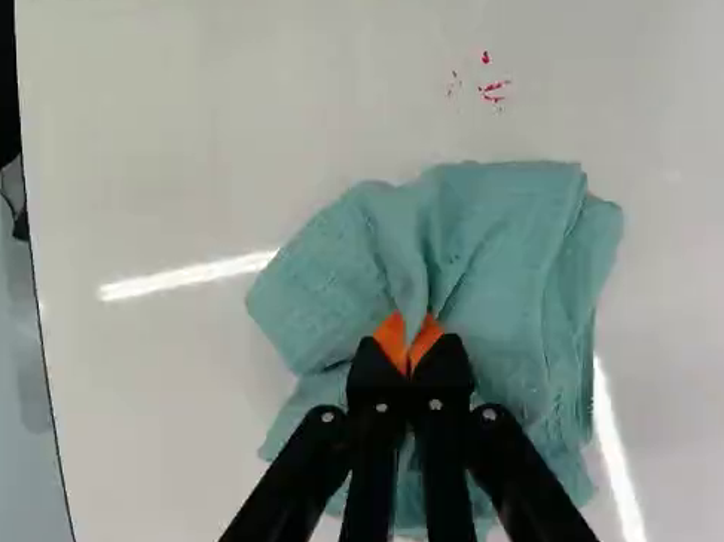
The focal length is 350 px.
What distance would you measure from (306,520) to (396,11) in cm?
28.8

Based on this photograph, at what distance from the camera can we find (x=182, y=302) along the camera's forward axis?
9.49 inches

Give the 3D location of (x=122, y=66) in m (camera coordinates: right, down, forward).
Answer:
(-0.163, -0.141, 0.262)

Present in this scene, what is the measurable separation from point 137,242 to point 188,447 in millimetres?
132

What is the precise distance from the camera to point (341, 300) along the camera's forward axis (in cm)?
21.3

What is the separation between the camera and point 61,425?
0.802ft

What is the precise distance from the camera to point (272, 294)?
22.5 cm

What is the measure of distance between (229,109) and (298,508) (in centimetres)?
23.7

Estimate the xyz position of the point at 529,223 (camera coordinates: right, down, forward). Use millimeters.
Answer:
(99, -28, 198)

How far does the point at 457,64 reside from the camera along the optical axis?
23.1 centimetres

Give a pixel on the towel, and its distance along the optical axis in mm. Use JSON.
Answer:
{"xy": [509, 265], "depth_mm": 191}

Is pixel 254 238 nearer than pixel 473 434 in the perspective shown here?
No

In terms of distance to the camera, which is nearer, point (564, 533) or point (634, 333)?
point (564, 533)

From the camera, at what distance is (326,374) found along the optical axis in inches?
8.21

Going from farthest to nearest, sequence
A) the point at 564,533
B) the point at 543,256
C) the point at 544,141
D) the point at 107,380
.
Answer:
the point at 107,380 → the point at 544,141 → the point at 543,256 → the point at 564,533

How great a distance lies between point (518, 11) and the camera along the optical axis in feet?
0.751

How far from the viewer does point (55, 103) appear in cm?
26.6

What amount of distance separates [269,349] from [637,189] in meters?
0.256
